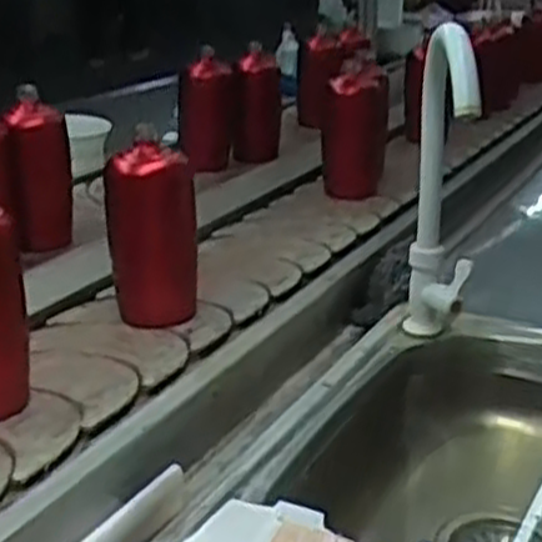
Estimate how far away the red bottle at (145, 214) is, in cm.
90.7
